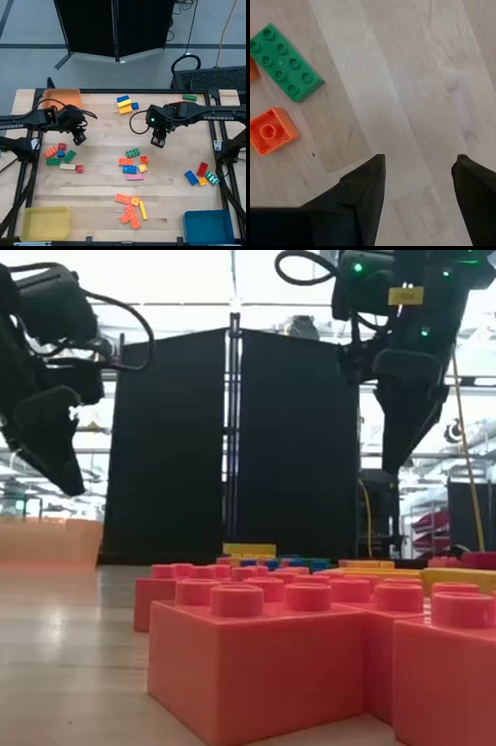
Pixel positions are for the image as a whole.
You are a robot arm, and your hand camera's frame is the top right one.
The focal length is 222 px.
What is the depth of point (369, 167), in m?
0.087
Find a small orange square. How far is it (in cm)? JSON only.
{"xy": [270, 130], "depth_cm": 19.4}
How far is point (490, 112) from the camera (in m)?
0.228
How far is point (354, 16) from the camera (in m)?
0.214
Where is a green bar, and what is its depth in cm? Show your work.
Pixel: (284, 62)
Edge pixels: (270, 76), (297, 52)
Size in the image = √((297 − 270)² + (76 − 52)²) = 36 px
Real size ≈ 3.2 cm
Depth = focal length × real size ÷ size in the image = 222 × 3.2 ÷ 36 = 19.7 cm
